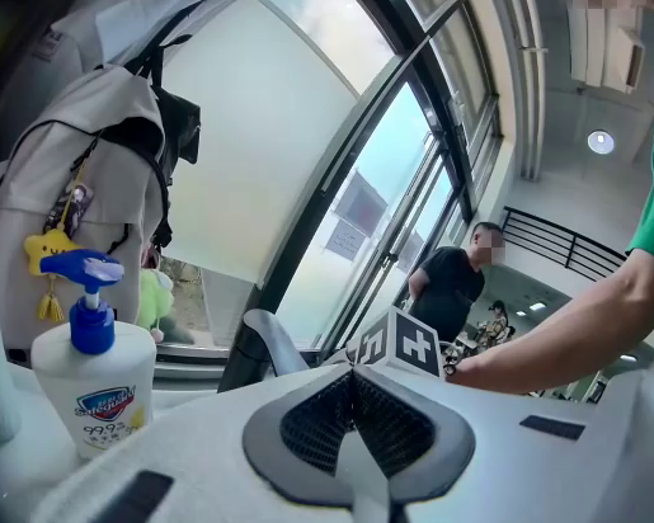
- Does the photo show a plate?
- no
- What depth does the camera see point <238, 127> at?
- 0.71 metres
